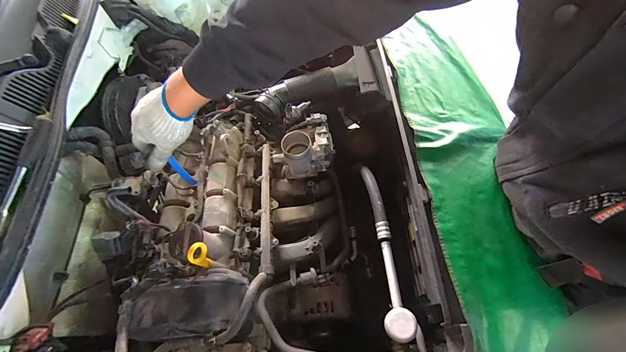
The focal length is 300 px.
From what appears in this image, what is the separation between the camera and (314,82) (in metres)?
0.74

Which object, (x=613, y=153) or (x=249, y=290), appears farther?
(x=249, y=290)

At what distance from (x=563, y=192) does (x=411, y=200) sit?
37.1cm

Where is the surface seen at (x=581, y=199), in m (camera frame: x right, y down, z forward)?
(0.271, 0.024, 0.302)

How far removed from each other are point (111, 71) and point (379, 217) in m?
0.79

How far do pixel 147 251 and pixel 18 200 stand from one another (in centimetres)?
20.5

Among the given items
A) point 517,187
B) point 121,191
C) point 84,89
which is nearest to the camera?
point 517,187

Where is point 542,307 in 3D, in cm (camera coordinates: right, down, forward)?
(37.7, 21.7, 49.2)

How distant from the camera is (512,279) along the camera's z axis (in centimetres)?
50.7

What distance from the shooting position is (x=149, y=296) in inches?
19.71

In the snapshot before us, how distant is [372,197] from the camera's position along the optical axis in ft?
2.13

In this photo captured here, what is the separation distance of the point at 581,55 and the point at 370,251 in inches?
34.73

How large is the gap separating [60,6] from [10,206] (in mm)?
493

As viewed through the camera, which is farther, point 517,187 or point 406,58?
point 406,58

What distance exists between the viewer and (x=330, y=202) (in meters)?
0.69

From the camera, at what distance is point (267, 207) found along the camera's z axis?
61.8 centimetres

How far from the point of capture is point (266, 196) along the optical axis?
0.63 meters

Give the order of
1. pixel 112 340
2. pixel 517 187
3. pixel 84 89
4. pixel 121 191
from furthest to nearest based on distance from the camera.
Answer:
pixel 112 340 → pixel 84 89 → pixel 121 191 → pixel 517 187

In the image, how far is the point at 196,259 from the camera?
1.625 ft

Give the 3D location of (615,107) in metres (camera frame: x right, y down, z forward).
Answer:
(0.217, -0.049, 0.214)

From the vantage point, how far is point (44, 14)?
0.63 m

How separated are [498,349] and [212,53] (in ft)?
1.97

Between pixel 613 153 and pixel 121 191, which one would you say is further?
pixel 121 191
